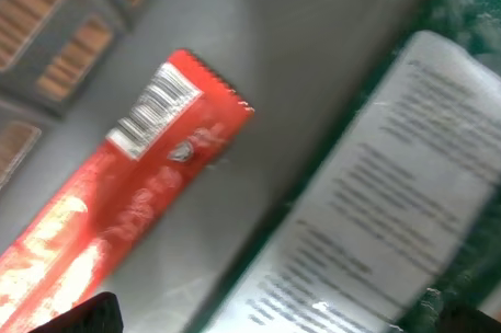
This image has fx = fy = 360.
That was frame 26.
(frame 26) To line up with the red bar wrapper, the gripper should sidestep left.
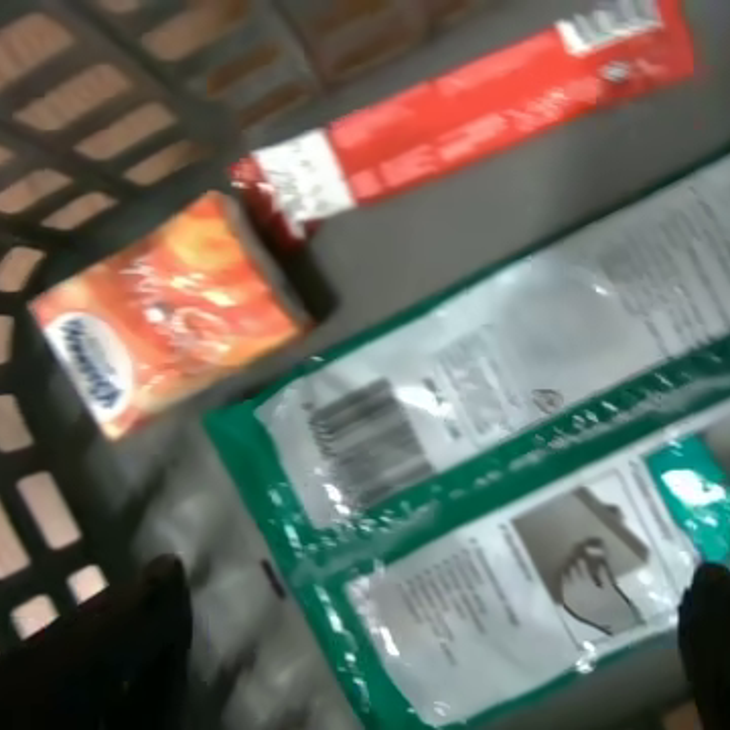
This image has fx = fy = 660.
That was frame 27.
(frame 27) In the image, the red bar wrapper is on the right.
